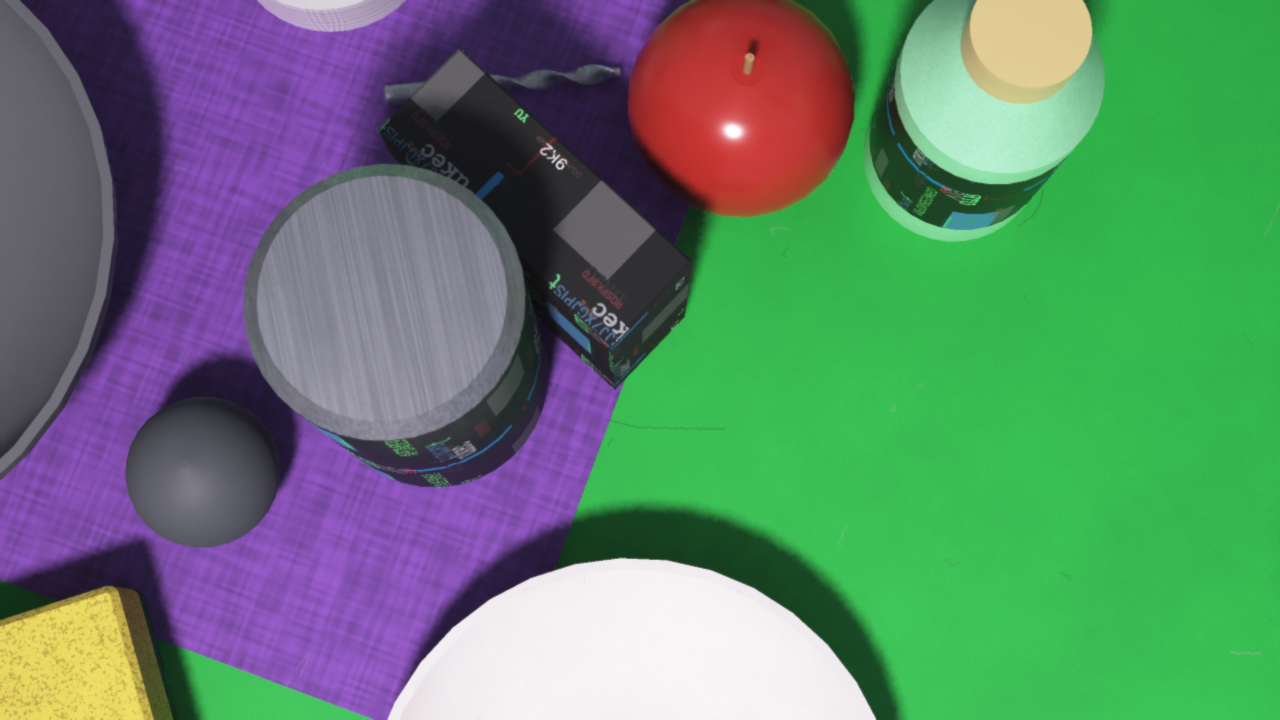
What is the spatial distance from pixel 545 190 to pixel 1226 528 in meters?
0.229

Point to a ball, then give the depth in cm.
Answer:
(202, 472), 48.8 cm

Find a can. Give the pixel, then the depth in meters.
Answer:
(399, 324), 0.414 meters

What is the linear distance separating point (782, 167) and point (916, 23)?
2.11 inches

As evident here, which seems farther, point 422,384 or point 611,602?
point 611,602

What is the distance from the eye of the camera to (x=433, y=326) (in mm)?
414

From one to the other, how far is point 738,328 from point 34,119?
218 mm

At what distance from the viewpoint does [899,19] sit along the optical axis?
556mm

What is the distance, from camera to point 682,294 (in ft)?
1.623

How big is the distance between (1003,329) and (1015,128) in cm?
9.8

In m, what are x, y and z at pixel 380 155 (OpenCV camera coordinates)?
(-0.079, -0.062, 0.547)

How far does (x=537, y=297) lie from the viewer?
0.497 meters

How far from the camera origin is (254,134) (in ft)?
1.796

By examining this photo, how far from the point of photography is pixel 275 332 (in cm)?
41.3

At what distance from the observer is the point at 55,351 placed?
51.7cm

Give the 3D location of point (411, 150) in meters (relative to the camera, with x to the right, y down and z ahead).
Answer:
(-0.060, -0.055, 0.467)

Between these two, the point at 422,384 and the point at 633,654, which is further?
the point at 633,654

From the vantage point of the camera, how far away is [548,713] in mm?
515

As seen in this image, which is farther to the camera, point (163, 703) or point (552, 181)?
point (163, 703)
